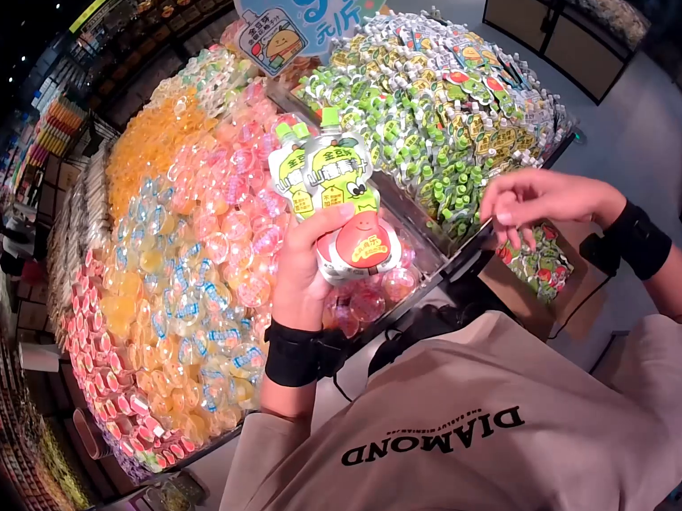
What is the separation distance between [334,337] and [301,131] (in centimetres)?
23.8

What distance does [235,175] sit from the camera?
0.613 metres

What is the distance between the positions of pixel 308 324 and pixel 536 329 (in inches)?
26.34

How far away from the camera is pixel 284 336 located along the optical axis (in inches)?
12.50

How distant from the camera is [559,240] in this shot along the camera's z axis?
73.6 cm

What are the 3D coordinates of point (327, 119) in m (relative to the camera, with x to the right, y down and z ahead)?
(-0.014, -0.127, 0.234)

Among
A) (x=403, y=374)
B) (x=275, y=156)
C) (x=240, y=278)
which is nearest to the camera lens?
(x=275, y=156)

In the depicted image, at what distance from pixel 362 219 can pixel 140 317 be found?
26.96 inches

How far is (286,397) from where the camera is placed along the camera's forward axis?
34.5cm

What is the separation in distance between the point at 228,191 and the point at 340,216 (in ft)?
1.527

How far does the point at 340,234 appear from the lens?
0.833 feet

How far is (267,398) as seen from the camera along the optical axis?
1.141ft

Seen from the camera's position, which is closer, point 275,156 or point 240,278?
point 275,156

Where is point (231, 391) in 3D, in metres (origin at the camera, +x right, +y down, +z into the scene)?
(-0.257, 0.312, 0.542)

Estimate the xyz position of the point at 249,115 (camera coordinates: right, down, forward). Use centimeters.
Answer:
(-25.7, -38.4, 65.8)

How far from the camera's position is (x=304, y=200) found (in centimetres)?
25.8

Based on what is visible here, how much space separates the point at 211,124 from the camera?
2.567 ft

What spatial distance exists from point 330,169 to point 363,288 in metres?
0.400

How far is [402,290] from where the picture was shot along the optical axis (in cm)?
60.2

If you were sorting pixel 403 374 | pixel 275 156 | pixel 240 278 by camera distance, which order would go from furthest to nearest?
pixel 240 278 → pixel 403 374 → pixel 275 156

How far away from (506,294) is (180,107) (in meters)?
1.312
